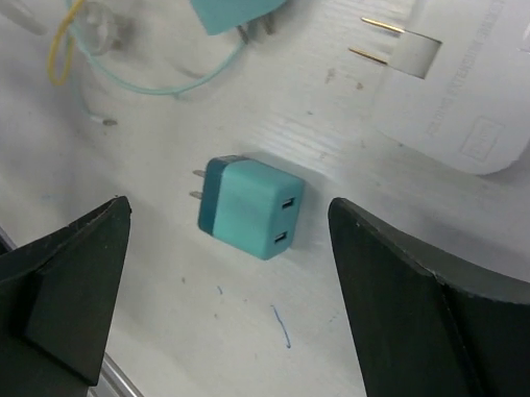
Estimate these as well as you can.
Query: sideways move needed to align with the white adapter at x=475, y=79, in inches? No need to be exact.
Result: Estimate: 3 in to the right.
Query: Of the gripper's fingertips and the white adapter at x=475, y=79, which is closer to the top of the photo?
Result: The white adapter at x=475, y=79 is closer to the top edge than the gripper's fingertips.
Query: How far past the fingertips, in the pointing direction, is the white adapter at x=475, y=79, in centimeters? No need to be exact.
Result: Approx. 3 cm.
